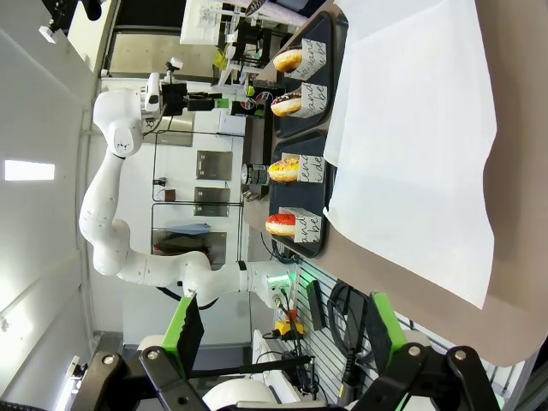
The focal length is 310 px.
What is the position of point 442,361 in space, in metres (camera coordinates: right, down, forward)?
(0.060, 0.054, 0.091)

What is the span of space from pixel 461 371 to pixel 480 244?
0.725ft

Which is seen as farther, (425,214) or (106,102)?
(106,102)

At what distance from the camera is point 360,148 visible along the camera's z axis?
0.441 meters

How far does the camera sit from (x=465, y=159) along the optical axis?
27.3 centimetres

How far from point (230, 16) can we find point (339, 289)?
2.209 metres

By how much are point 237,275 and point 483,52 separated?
3.657 ft

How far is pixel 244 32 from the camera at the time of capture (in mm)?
2030

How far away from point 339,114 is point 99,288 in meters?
3.153

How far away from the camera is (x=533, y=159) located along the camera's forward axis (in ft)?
0.691

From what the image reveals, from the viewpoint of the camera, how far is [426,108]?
12.85 inches

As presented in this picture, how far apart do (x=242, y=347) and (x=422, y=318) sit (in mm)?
2904

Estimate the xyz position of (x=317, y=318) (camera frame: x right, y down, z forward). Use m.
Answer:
(0.133, 0.331, 0.921)

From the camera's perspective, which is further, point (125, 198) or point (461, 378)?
point (125, 198)

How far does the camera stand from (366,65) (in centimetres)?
42.9

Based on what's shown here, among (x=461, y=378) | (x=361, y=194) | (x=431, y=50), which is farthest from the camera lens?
(x=361, y=194)

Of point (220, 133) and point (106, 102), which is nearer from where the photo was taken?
point (106, 102)

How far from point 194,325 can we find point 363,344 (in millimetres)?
658

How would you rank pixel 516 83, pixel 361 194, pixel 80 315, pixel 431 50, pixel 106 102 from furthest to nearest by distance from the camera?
1. pixel 80 315
2. pixel 106 102
3. pixel 361 194
4. pixel 431 50
5. pixel 516 83

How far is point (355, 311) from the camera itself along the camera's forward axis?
707 millimetres

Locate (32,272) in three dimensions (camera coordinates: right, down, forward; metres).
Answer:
(-1.669, 0.421, 1.640)

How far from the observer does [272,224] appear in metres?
0.641

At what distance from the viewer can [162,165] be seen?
2872mm
